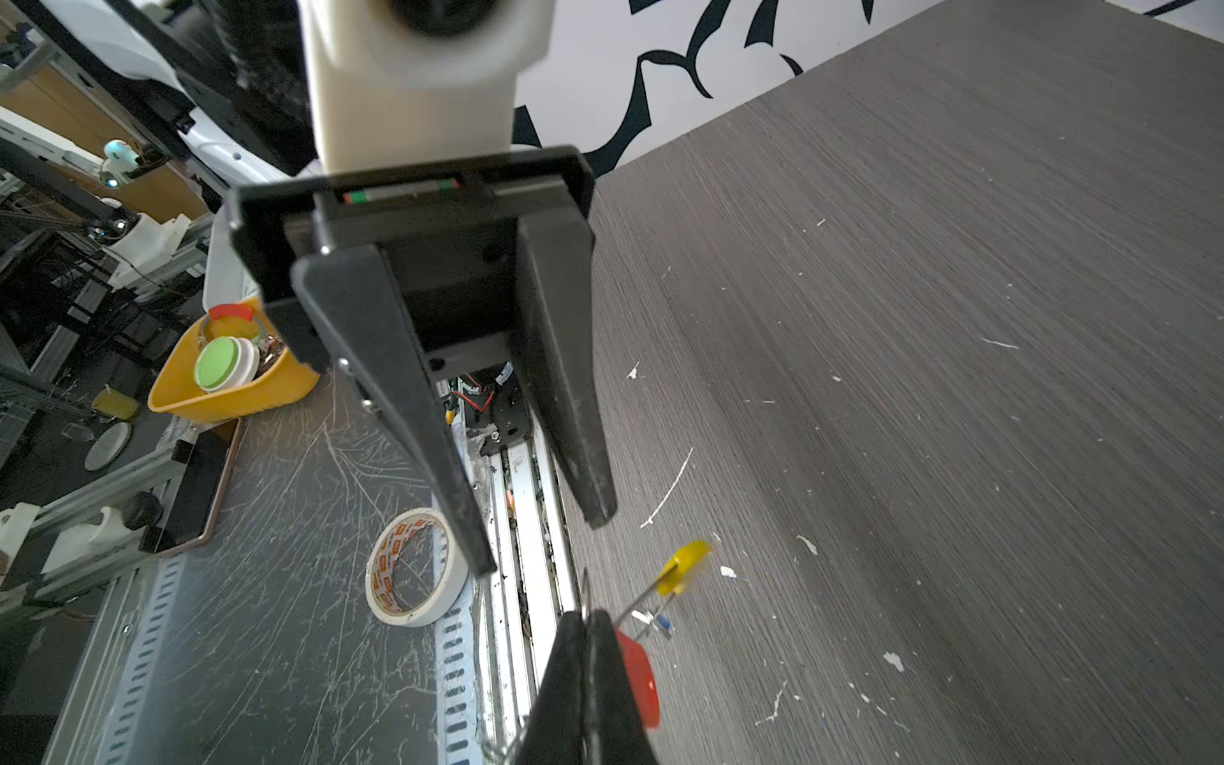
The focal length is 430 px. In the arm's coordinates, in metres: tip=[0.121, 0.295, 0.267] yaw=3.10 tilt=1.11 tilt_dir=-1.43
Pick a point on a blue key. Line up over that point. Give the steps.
Blue key: at (665, 622)
Going straight down, the gripper lands at: (704, 681)
Offset right in the image ≈ -0.022 m
Offset up in the image ≈ 0.035 m
Image right, in the arm's axes = (cos(yaw), sin(yaw)) = (cos(3.10), sin(3.10)) = (-0.999, 0.042)
Image up, in the arm's axes = (-sin(yaw), cos(yaw)) = (-0.042, -0.999)
Move = offset right * image right + offset up * image up = -0.022 * (-0.999, 0.042) + 0.035 * (-0.042, -0.999) = (0.021, -0.036) m
Target = tip + move = (0.121, 0.295) + (0.021, -0.036) = (0.142, 0.259) m
Distance to move = sqrt(0.021^2 + (-0.036)^2) = 0.042 m
Lined up before the move (within 0.02 m)? 0.042 >= 0.02, so no
